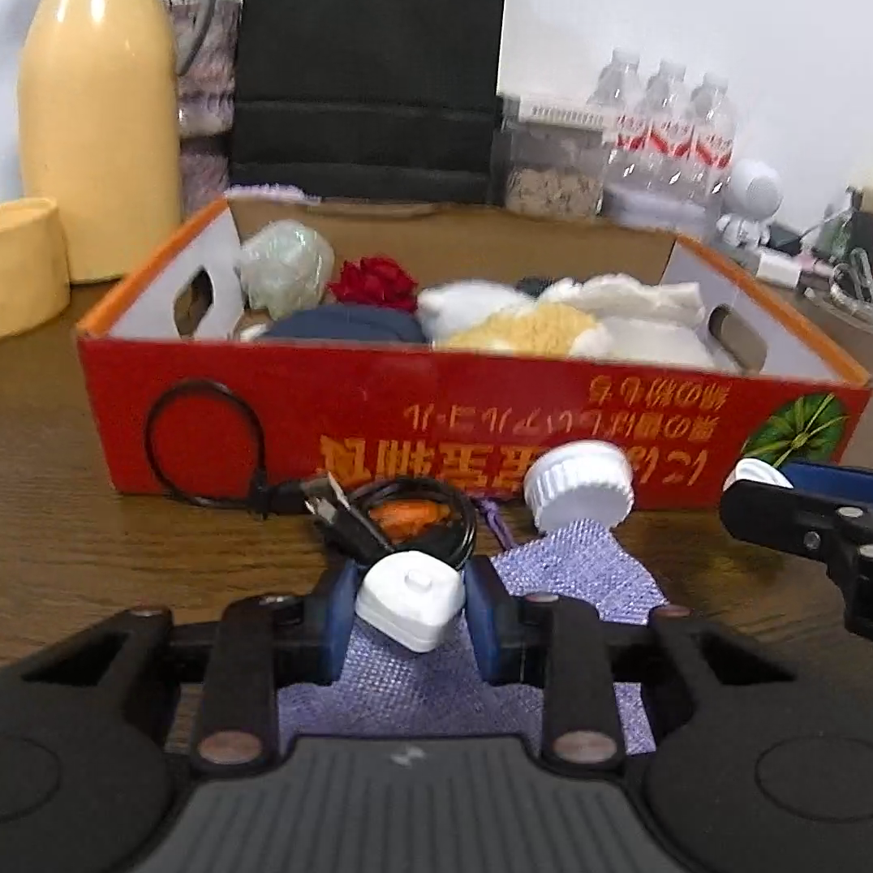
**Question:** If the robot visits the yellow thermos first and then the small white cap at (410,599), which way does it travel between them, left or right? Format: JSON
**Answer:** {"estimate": "right"}

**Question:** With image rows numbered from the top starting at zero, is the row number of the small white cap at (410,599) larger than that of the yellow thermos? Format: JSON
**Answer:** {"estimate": "yes"}

